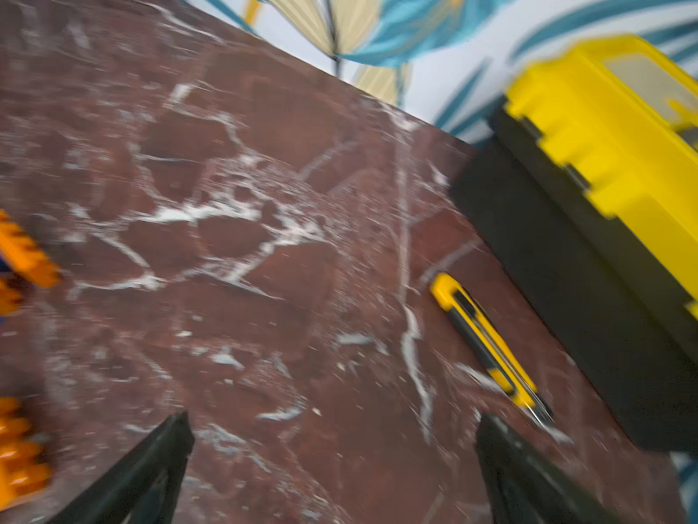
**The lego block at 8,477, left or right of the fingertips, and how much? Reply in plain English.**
The off-center distance of the lego block at 8,477 from the gripper centerline is 18.3 cm to the left.

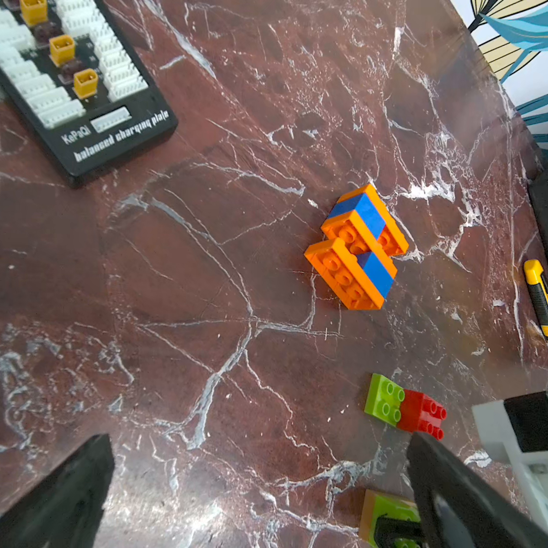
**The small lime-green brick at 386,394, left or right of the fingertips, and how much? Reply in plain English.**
The off-center distance of the small lime-green brick at 386,394 from the gripper centerline is 10.9 cm to the right.

